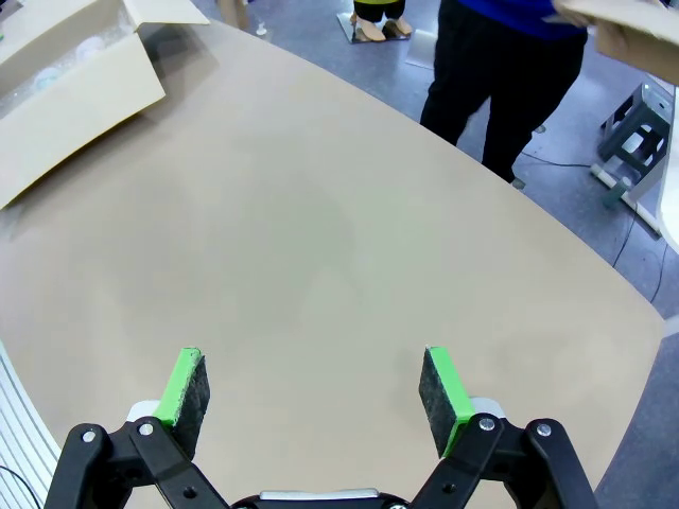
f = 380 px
In the actual world, the box seen at column 63, row 97 is how far from the spot at column 338, row 42 (inches)?
Answer: ~72.6 in.
Would you say the spot at column 525, row 282 lies more than 20 in from where the camera is? True or false?
Answer: False.
Where along the depth axis is the box seen at column 63, row 97, counting from the camera (inches)?
Answer: ~15.7 in.
